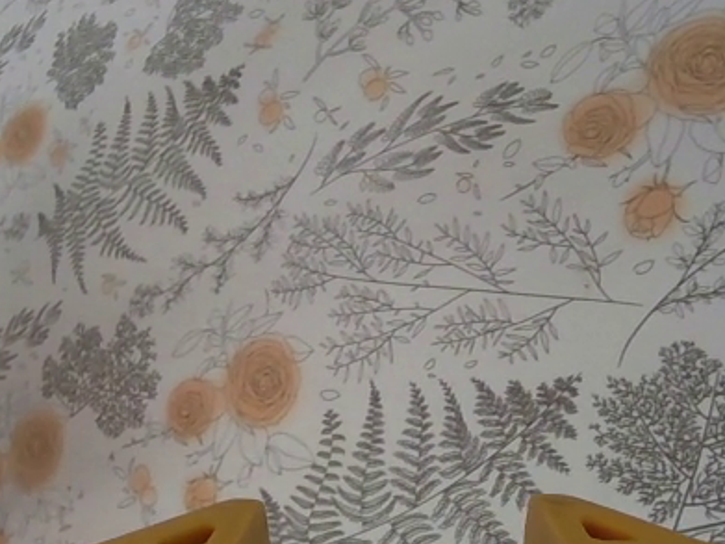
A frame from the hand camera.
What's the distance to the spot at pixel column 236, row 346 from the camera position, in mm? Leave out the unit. 333
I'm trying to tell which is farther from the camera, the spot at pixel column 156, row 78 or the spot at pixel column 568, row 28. spot at pixel column 156, row 78
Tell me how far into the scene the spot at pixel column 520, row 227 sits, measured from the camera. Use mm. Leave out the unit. 276
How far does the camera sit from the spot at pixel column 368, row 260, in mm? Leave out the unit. 307
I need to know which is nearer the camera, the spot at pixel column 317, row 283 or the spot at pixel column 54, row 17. spot at pixel column 317, row 283
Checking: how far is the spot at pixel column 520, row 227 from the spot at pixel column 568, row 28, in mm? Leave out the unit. 83
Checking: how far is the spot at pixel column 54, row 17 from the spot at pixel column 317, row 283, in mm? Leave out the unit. 285
